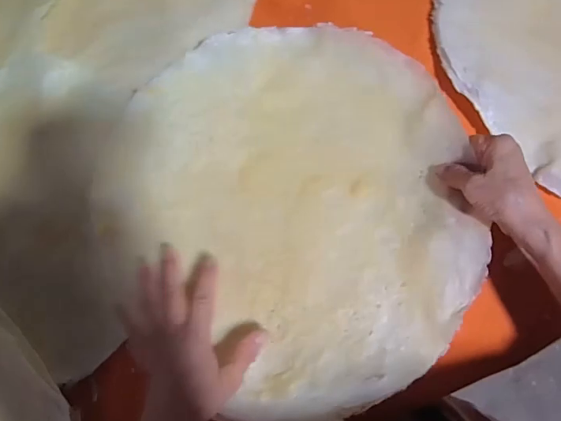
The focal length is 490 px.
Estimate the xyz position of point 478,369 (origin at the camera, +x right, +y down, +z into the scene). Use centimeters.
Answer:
(19.2, 15.5, 42.7)

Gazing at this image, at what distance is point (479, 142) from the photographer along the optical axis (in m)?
0.388

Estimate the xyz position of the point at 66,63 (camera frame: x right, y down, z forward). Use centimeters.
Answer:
(-24.0, -16.5, 49.0)

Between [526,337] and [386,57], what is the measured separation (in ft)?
1.026

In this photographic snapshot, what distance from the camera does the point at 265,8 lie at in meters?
0.491

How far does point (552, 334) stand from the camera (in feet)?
1.402

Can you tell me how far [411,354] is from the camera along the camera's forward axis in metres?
0.406

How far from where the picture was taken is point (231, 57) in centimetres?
47.4

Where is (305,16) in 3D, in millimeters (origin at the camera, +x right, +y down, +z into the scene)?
(26, -205, 486)

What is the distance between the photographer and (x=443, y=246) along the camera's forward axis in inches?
16.04

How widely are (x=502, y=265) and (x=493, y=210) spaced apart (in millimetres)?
107

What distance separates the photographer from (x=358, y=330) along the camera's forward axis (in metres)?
0.423

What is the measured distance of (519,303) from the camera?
43.1cm

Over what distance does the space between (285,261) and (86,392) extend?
0.800ft

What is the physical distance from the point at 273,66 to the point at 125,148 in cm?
16.9

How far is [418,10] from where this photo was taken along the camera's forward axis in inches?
19.12
